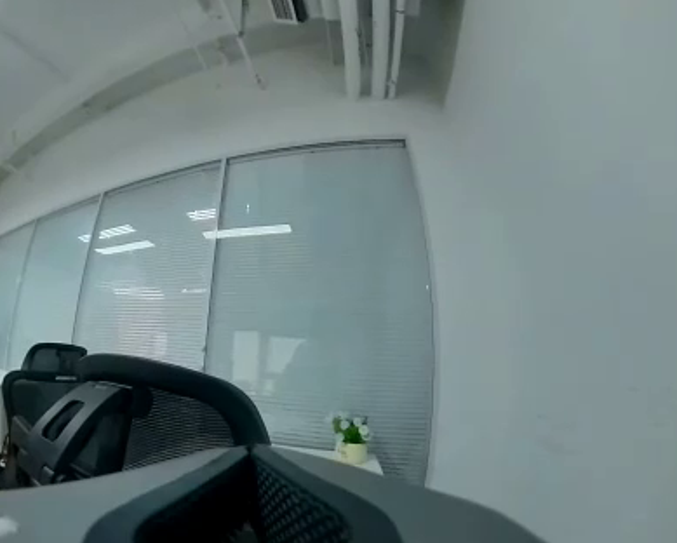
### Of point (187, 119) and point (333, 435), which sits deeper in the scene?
In terms of distance to the camera, between point (187, 119) and point (333, 435) the larger belongs to point (187, 119).

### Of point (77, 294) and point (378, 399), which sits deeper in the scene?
In terms of distance to the camera, between point (77, 294) and point (378, 399) the larger belongs to point (77, 294).

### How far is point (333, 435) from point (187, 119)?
The vector from point (333, 435) to point (187, 119) has a length of 92 inches.

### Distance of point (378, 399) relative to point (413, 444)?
The straight-line distance between point (413, 444) and point (378, 399) is 10 inches.

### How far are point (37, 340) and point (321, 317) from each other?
Point (321, 317) lies at a distance from point (37, 340) of about 88 inches.

